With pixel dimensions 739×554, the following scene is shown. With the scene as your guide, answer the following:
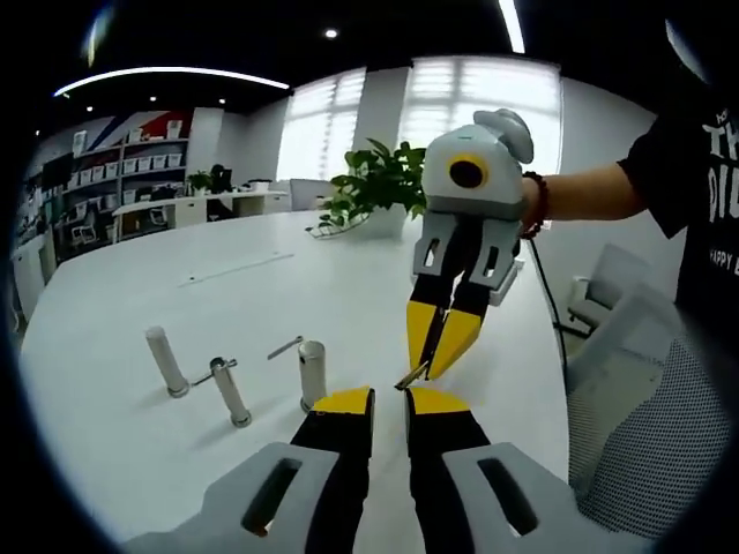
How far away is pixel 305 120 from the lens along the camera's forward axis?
3.427 metres

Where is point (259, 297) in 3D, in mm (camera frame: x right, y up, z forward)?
(-192, -25, 342)

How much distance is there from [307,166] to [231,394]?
4108 mm

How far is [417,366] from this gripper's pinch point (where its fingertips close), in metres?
0.033

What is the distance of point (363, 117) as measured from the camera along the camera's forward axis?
2683 millimetres

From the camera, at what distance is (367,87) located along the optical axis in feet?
8.330

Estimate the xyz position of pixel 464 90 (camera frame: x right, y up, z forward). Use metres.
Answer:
(0.904, 2.128, 2.008)

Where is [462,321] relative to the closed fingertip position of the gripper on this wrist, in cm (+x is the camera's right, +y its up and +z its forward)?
(4.5, 3.3, 2.9)

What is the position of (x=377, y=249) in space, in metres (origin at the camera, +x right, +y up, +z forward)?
(-0.019, 0.088, 0.690)

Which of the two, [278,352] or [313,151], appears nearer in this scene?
[278,352]

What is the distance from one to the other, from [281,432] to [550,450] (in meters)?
0.234

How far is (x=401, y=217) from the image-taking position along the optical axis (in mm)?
868

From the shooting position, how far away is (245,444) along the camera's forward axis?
0.130 m

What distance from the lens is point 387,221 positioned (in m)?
0.840

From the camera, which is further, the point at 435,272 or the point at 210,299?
the point at 210,299

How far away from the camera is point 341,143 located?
122.15 inches

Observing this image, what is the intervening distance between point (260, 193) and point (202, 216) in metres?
0.998

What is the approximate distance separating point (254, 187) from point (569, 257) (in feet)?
14.574

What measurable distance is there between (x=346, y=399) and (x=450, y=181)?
148mm

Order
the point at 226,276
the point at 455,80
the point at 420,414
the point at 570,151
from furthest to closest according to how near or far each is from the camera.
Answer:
the point at 455,80, the point at 570,151, the point at 226,276, the point at 420,414

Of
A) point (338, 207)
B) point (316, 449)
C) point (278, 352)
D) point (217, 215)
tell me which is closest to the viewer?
point (316, 449)

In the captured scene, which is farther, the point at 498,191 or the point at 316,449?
the point at 498,191

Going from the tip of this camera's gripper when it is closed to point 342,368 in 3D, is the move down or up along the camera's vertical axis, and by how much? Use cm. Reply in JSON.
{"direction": "down", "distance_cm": 3.1}

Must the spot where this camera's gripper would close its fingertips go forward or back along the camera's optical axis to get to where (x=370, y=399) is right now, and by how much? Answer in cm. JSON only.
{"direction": "back", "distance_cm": 2.1}

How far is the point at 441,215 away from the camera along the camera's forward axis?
0.192 m

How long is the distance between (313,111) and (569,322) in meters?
4.719

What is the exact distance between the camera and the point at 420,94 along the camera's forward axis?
2.272m
